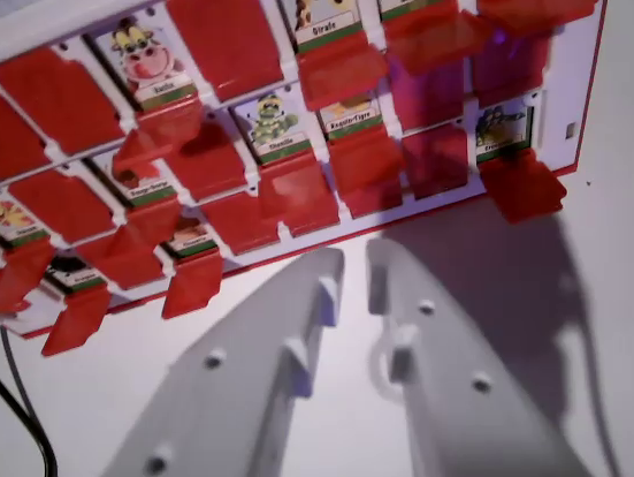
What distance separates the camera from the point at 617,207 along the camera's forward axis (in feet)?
0.65

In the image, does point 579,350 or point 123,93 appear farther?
point 579,350

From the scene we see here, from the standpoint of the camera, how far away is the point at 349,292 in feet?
0.71

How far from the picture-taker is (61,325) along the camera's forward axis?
0.656ft

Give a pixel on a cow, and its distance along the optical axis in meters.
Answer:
(140, 60), 0.134 meters

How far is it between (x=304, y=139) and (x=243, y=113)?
1.08 inches

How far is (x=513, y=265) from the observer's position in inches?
8.08

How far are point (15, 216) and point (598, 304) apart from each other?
0.28 metres

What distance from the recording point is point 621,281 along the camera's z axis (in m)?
0.20

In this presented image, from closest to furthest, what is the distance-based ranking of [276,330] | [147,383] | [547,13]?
[276,330]
[547,13]
[147,383]

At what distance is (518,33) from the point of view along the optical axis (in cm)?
10.8

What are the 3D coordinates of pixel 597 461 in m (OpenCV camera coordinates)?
(0.144, 0.114, 0.210)

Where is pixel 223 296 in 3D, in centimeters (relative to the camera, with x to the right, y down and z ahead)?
(-5.1, 3.2, 22.0)

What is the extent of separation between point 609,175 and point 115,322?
274 mm

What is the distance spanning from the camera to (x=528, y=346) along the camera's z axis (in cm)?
20.8

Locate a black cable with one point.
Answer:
(9, 403)

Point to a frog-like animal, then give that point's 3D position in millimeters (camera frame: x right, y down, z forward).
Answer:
(274, 123), at (-17, -47, 159)

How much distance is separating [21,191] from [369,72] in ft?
0.47

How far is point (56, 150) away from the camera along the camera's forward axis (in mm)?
147

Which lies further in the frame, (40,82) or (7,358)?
(7,358)
